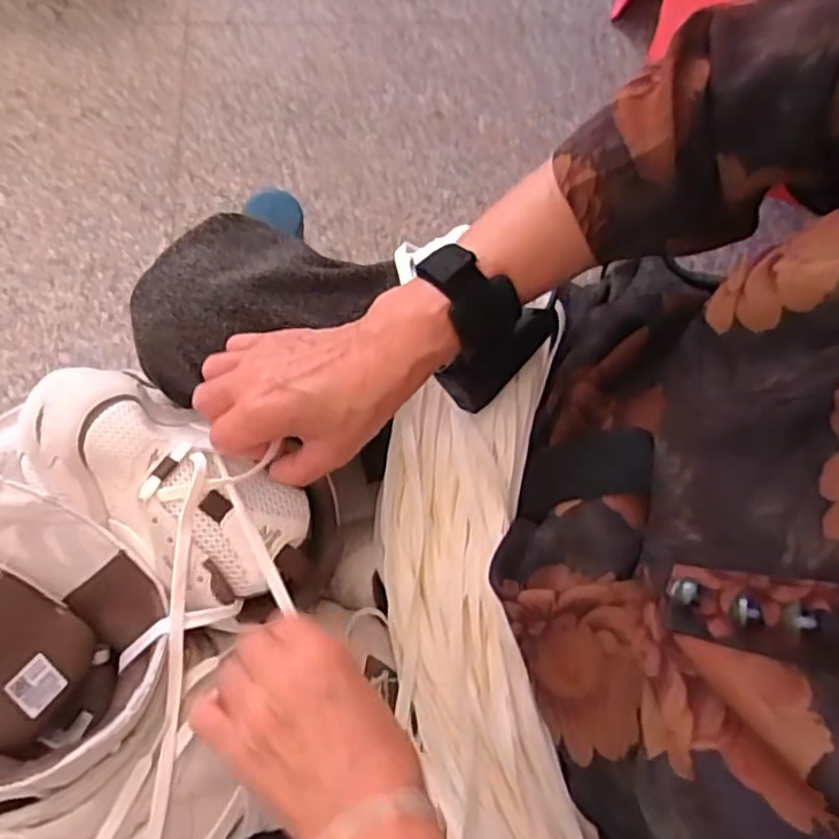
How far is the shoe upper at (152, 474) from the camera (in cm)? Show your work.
Opposite edges: (30, 392), (306, 585)
Actual size ≈ 21.4 cm
Size in pixels = √((306 − 30)² + (585 − 392)²) = 337 px
Focal length ≈ 690 px
Distance from the camera = focal length × actual size / size in pixels = 690 × 21.4 / 337 = 43.8 cm
